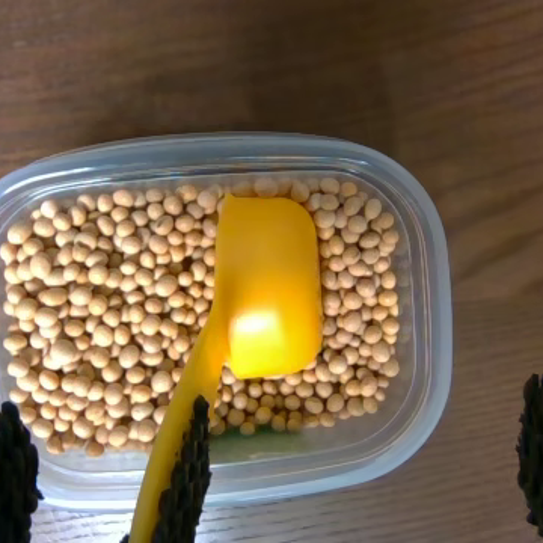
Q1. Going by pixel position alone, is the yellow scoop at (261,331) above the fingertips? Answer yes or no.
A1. yes

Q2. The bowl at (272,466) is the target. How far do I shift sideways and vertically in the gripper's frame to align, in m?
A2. right: 0.003 m and down: 0.059 m

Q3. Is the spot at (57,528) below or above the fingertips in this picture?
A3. below

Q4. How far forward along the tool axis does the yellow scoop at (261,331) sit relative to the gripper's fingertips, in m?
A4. around 0.057 m

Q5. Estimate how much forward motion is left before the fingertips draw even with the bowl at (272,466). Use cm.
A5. around 5.2 cm

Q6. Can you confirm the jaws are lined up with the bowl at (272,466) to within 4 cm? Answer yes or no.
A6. no

